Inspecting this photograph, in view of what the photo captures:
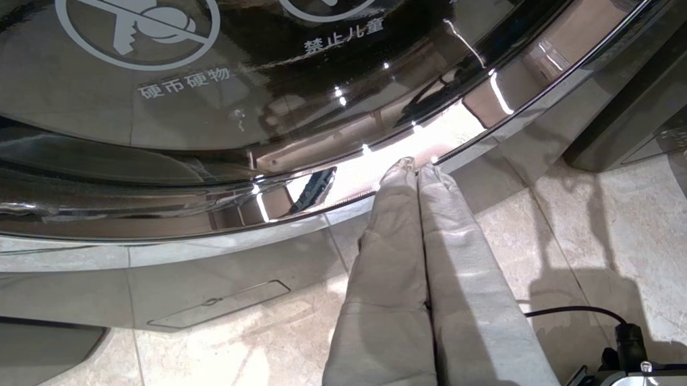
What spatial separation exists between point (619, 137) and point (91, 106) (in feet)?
2.086

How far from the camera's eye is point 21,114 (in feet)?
0.637

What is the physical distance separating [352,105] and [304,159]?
55 mm

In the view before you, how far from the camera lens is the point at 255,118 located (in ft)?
0.822

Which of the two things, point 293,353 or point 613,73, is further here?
point 293,353

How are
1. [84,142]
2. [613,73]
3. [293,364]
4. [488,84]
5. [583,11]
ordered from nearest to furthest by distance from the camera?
[84,142] < [583,11] < [488,84] < [613,73] < [293,364]

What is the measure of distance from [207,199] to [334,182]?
0.285 feet

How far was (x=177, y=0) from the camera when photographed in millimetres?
168

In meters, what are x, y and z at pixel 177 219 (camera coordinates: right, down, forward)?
(-0.106, 0.017, 0.290)

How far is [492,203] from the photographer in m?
0.676

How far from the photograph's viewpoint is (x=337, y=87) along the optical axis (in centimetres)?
25.0

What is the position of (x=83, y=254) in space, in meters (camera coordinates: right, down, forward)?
(-0.154, 0.037, 0.273)

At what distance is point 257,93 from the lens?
23.1cm

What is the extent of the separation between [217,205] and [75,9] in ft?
0.525

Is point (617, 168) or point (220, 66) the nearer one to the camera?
point (220, 66)

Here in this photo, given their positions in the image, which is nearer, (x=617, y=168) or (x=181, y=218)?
(x=181, y=218)

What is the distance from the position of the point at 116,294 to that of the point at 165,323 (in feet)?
0.548

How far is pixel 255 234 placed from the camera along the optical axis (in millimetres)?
326

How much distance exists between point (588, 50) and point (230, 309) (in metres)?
0.527

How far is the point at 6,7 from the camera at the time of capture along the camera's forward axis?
151 mm

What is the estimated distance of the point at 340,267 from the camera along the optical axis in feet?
2.019

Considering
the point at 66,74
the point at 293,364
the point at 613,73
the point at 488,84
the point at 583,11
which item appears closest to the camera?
the point at 66,74

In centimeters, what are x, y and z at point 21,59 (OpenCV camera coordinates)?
(-11.6, -4.8, 17.0)
